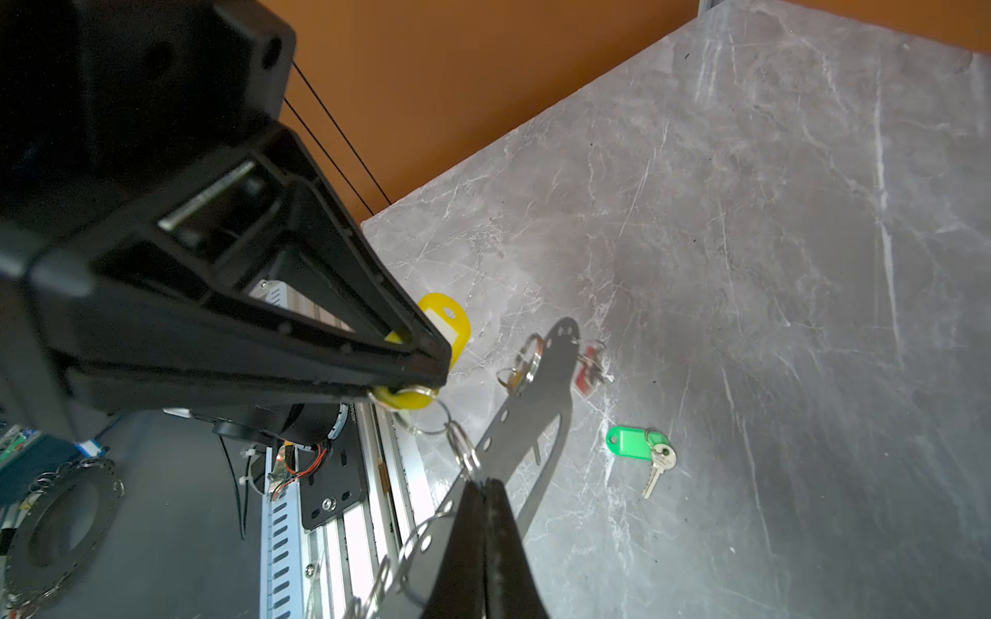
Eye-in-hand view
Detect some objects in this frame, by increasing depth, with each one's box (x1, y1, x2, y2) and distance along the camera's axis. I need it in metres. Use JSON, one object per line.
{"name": "silver key", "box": [642, 443, 677, 498], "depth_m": 0.277}
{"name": "green key tag", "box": [606, 426, 670, 461], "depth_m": 0.293}
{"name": "red key tag", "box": [575, 340, 613, 397], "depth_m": 0.331}

